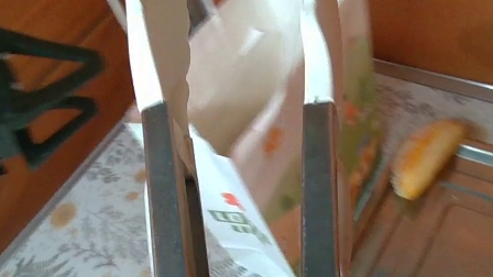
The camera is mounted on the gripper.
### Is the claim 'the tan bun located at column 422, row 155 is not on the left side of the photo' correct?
Yes

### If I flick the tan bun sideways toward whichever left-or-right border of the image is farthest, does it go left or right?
Left

